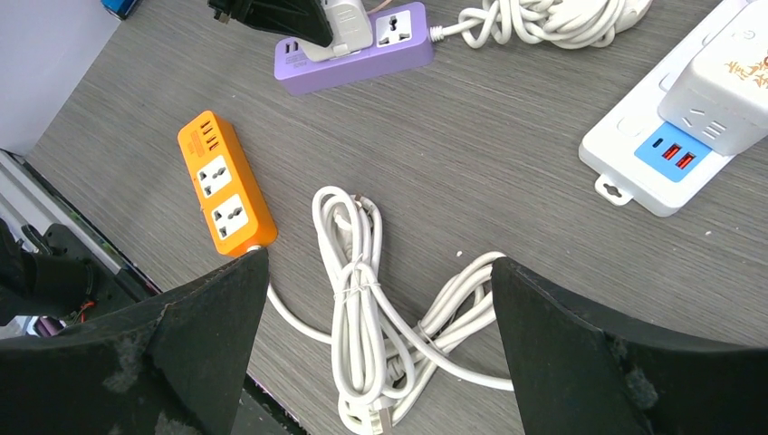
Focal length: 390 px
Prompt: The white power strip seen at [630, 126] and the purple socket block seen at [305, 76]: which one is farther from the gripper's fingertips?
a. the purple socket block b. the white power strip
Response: a

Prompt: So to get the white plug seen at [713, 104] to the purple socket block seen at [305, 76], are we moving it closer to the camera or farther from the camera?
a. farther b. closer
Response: a

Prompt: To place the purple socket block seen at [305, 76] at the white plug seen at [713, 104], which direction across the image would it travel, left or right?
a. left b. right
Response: b

